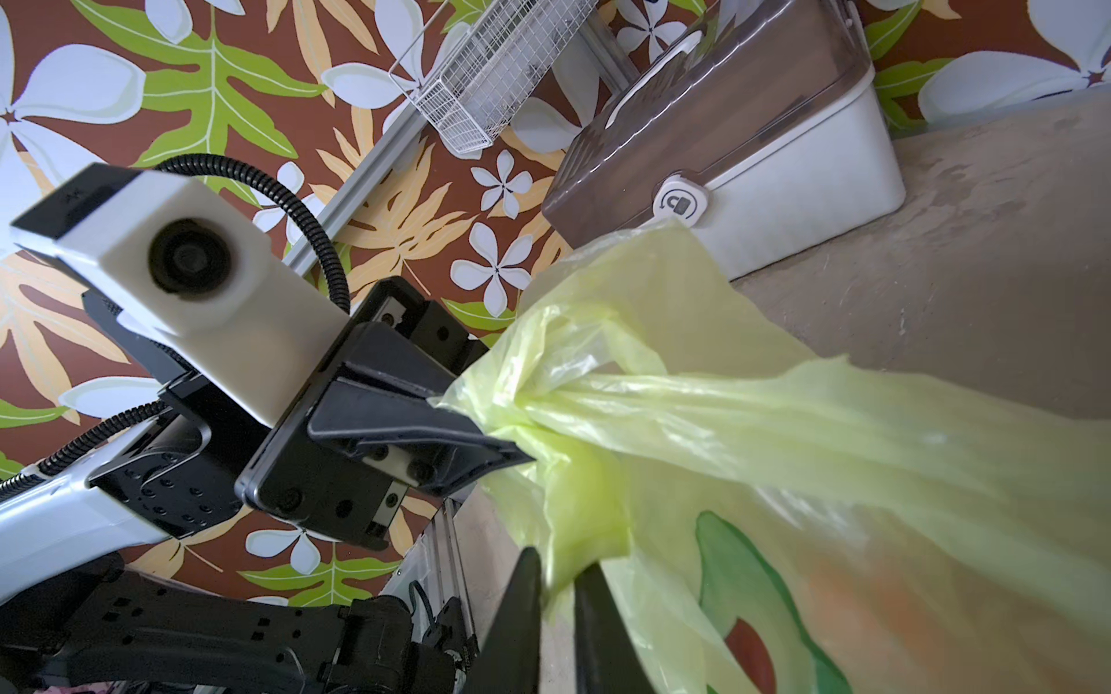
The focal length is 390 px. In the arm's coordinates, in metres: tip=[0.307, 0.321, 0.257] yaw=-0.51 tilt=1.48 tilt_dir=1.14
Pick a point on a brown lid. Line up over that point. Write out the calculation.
Brown lid: at (777, 56)
Going straight down, the gripper lands: below the picture
Offset right in the picture: about 0.196 m
Offset up in the picture: about 0.318 m
Picture right, in the arm's axes = (cos(yaw), sin(yaw)) = (cos(-0.51), sin(-0.51)) = (0.873, -0.488)
Picture up, in the arm's axes = (-sin(yaw), cos(yaw)) = (0.488, 0.873)
Move = offset right * picture right + offset up * picture up = 0.196 * (0.873, -0.488) + 0.318 * (0.488, 0.873) = (0.326, 0.182) m
New position = tip + move = (0.307, 0.321) + (0.326, 0.182) = (0.633, 0.503) m
Length of the move = sqrt(0.326^2 + 0.182^2) = 0.373 m
Lined up already (within 0.02 m)? 0.373 >= 0.02, so no
